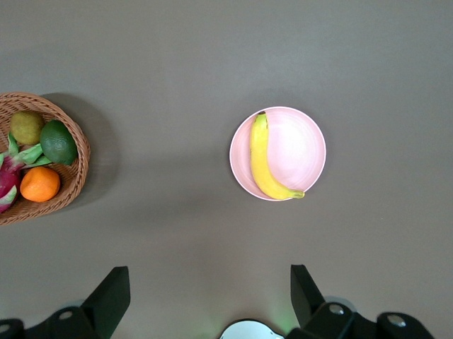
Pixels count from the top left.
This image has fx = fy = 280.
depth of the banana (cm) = 57
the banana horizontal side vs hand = right
